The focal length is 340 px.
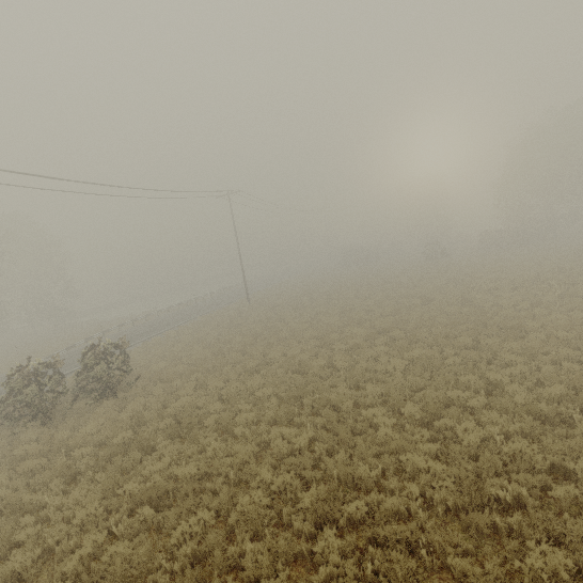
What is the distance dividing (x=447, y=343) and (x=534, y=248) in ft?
105

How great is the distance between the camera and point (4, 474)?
32.6 ft

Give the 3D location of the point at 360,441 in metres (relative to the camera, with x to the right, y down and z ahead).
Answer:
(1.68, 3.72, 8.46)

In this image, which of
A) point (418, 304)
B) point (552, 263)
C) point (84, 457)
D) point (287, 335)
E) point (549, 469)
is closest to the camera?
point (549, 469)

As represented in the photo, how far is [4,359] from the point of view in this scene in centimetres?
2973

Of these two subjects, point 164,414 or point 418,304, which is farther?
point 418,304

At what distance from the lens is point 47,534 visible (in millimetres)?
7273

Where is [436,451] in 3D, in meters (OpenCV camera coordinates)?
(3.44, 3.84, 8.30)

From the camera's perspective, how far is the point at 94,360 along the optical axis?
15258mm

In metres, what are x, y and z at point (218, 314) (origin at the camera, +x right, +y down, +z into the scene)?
(-7.34, 2.36, 33.57)

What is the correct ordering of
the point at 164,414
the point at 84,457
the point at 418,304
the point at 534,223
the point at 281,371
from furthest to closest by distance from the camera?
the point at 534,223
the point at 418,304
the point at 281,371
the point at 164,414
the point at 84,457

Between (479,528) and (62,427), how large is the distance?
14301 mm

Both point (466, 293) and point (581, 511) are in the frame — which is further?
point (466, 293)

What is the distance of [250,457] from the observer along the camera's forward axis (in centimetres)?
904

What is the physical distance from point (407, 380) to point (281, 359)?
639 cm

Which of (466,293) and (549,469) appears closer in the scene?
(549,469)

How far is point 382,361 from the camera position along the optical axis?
1375cm

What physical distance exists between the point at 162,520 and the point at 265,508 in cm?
234

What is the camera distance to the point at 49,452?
11.2 metres
